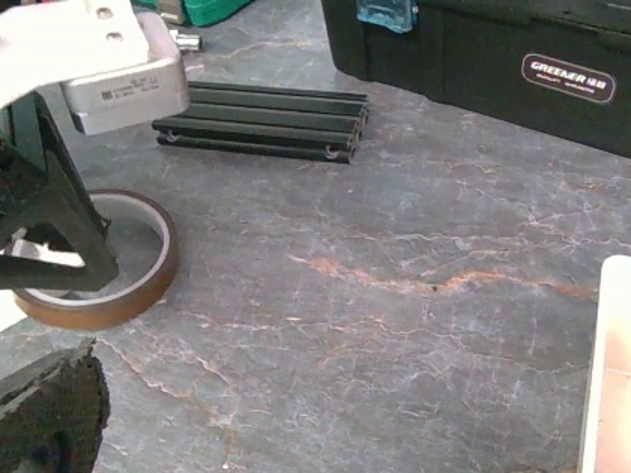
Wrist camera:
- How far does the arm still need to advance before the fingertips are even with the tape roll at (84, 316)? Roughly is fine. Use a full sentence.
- Moving straight along its axis, the tool tip reaches the level of the tape roll at (84, 316) after 17 cm.
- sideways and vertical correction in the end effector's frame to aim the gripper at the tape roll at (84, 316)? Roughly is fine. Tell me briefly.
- Go 15 cm left and 13 cm down.
